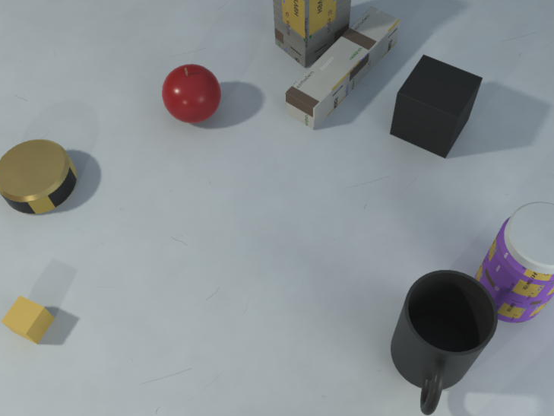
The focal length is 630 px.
Prompt: Distance of the spot at pixel [39, 326] from the lens?
Response: 24.6 inches

Prompt: What's the camera's distance to the box seen at [434, 105]?
Response: 26.6 inches

Prompt: Depth of the spot at pixel [390, 217] minus depth of the jar seen at [530, 260]?
Response: 6.6 inches

Prompt: Distance of the spot at pixel [542, 287] from the lens?
Response: 21.5 inches

Prompt: What distance separates the spot at pixel [213, 297] from the camera?
Response: 25.6 inches

Prompt: The can seen at [35, 176] or the spot at pixel [438, 272]: which one is nearer the camera?
Response: the spot at pixel [438, 272]

Prompt: Estimate the camera's range to the spot at pixel [380, 38].
Response: 30.6 inches

Prompt: Estimate how far from the lens the mug seen at [446, 325] is.
Response: 24.5 inches

